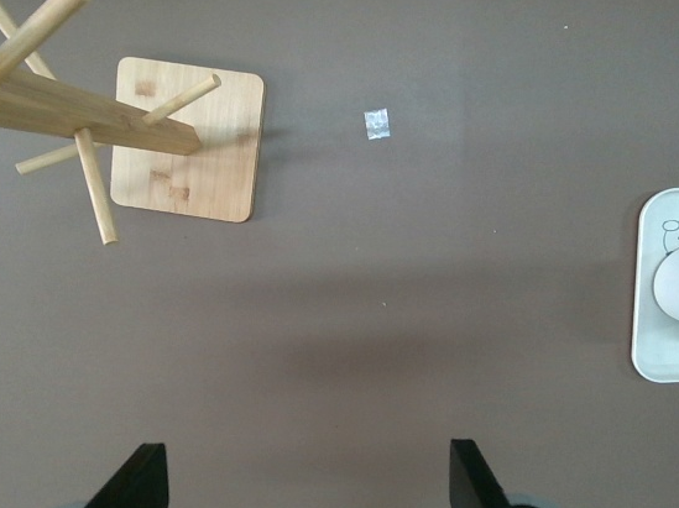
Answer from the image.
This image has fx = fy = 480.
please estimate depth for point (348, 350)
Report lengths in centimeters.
55.8 centimeters
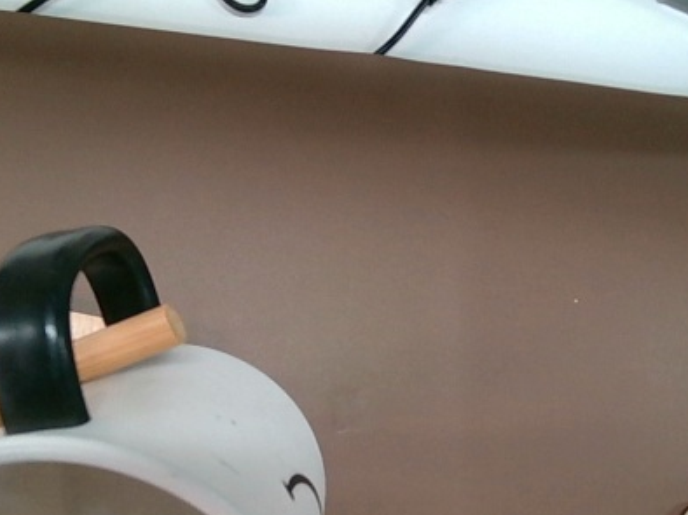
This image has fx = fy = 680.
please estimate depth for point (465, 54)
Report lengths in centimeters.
58.8 centimeters
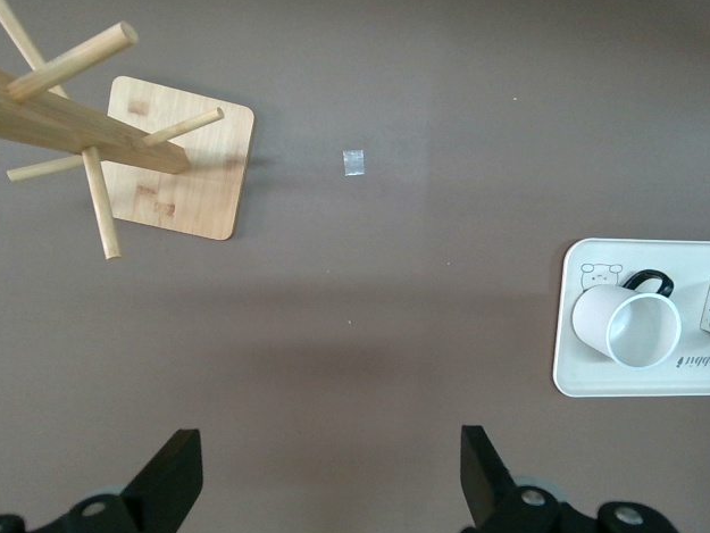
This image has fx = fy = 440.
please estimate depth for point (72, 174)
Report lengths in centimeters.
51.4 centimeters
